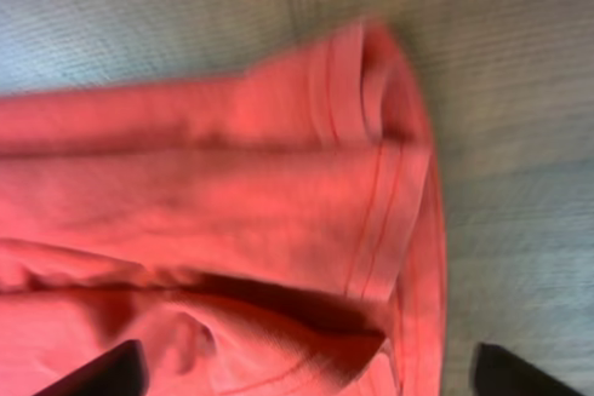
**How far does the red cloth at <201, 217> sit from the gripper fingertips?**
About 70 mm from the red cloth at <201, 217>.

